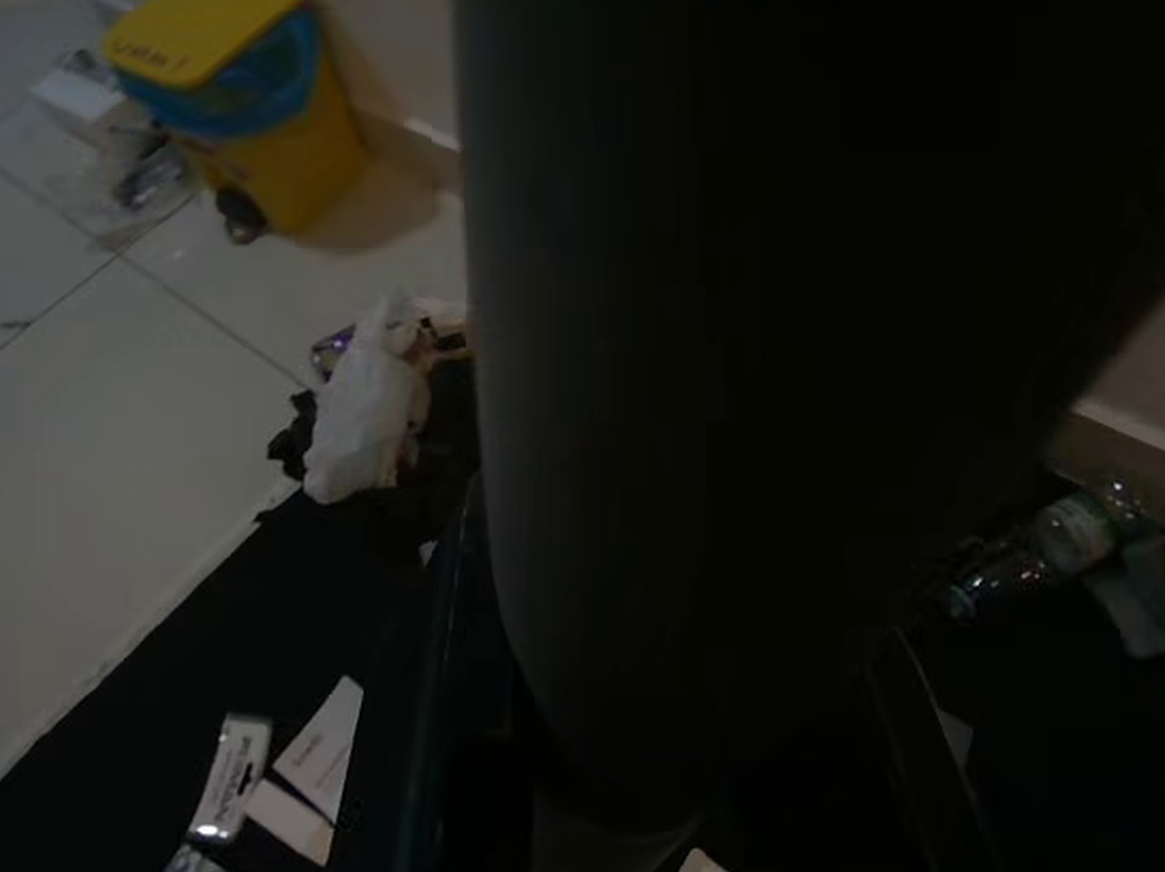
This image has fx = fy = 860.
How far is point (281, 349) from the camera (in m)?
0.81
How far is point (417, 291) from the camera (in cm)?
81.9
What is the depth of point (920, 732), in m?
0.07
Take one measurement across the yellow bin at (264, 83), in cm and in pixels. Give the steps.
Physical size ≈ 18.1 cm
Endpoints: (182, 145), (324, 39)
Size in pixels = √((324 − 182)² + (145 − 39)²) = 177 px
